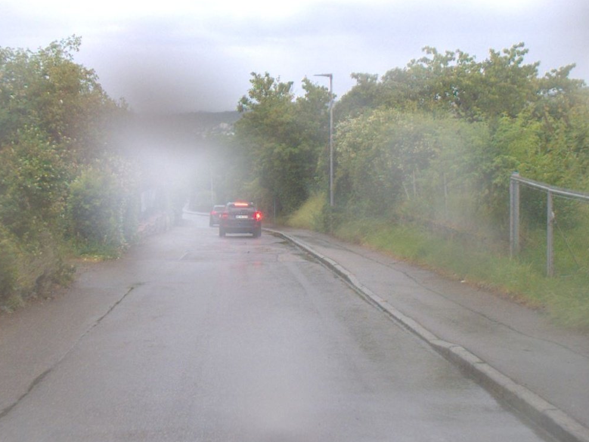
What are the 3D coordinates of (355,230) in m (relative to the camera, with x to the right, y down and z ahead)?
(1.90, 0.28, 29.89)

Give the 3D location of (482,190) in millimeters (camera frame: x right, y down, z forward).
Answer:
(3467, -539, 17815)

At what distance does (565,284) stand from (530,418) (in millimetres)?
7113

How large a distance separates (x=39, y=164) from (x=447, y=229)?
10.9m

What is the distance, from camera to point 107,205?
77.6 ft

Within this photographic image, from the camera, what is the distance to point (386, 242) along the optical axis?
24.9 m

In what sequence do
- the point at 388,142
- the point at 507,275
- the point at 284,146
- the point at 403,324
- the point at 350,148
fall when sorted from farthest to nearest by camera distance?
the point at 284,146 → the point at 350,148 → the point at 388,142 → the point at 507,275 → the point at 403,324

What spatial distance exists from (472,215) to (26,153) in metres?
10.1

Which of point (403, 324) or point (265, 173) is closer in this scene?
point (403, 324)

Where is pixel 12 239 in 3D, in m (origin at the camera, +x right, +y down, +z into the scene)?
(-3.74, 0.23, 12.70)

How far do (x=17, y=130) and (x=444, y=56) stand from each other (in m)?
26.8

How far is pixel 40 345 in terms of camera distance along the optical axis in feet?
33.3

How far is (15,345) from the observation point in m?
9.97

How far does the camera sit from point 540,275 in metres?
14.6

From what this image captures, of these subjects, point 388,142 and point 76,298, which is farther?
point 388,142

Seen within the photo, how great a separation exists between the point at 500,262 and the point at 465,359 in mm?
7161

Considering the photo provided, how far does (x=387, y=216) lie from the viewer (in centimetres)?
2945

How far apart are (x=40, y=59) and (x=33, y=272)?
171 inches

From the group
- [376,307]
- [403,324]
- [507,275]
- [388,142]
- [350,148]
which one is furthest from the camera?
[350,148]

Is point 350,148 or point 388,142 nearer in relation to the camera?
point 388,142

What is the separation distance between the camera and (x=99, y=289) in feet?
53.3

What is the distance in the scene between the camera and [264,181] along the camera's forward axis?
65492 mm

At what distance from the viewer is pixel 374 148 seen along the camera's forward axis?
30059 millimetres
